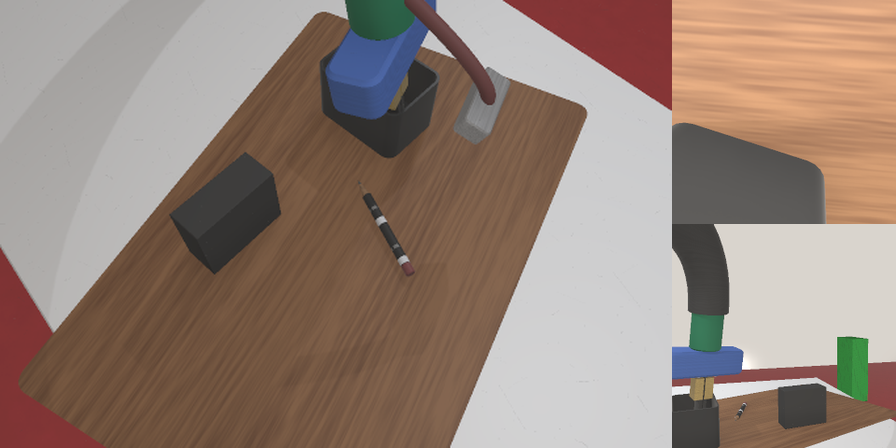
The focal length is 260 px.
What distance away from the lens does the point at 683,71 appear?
119mm

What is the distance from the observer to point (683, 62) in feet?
0.385

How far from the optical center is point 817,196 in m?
0.108

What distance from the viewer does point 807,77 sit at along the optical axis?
4.44 inches

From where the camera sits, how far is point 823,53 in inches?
4.26

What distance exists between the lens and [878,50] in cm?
10.5

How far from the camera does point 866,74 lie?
0.109 metres
